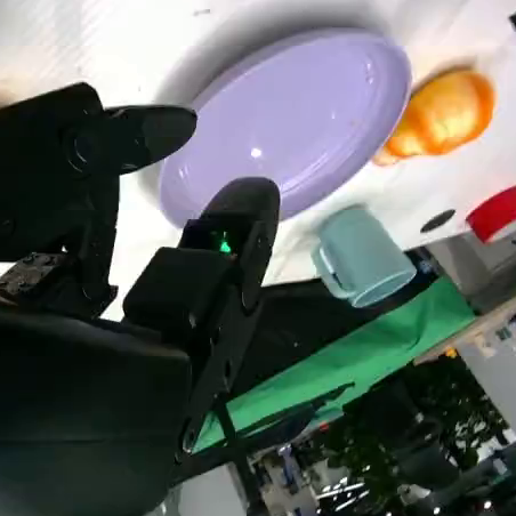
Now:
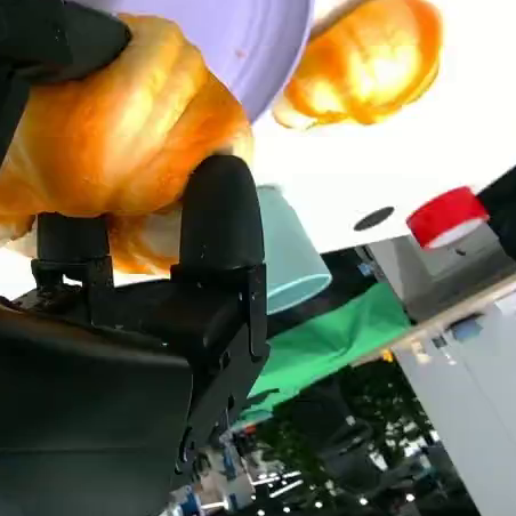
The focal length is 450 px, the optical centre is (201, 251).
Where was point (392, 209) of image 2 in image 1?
[453, 211]
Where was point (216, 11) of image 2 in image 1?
[342, 102]
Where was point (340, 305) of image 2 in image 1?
[406, 301]
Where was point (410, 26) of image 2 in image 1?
[470, 93]
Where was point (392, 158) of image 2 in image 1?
[453, 171]
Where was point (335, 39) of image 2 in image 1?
[418, 106]
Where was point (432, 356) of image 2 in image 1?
[497, 349]
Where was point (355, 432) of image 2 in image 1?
[426, 428]
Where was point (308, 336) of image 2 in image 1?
[380, 331]
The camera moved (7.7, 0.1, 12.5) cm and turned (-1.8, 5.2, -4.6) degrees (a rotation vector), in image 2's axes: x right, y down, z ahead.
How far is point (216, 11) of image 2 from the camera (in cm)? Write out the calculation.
Match in image 1: (342, 102)
Lens distortion: small
With the camera's turn undone = (342, 102) rotated by (1.8, -5.2, 4.6) degrees = (311, 100)
Shift in x = 311 - 216 = 95 px
Pixels from centre = 311 - 201 = 110 px
Depth = (focal length · move right - pixels from centre · move ahead) / shift = (450 · 7.7 - 110 · 12.5) / 95 = (3465 - 1375) / 95 = 2090 / 95 = 22.0 cm
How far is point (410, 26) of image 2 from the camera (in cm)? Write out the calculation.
Match in image 1: (470, 93)
Lens distortion: small
With the camera's turn undone = (470, 93) rotated by (1.8, -5.2, 4.6) degrees = (431, 105)
Shift in y = 105 - 26 = 79 px
Pixels from centre = 105 - 251 = -146 px
Depth = (focal length · move down - pixels from centre · move ahead) / shift = (450 · 0.1 - (-146) · 12.5) / 79 = (45 - (-1825)) / 79 = 1870 / 79 = 23.7 cm
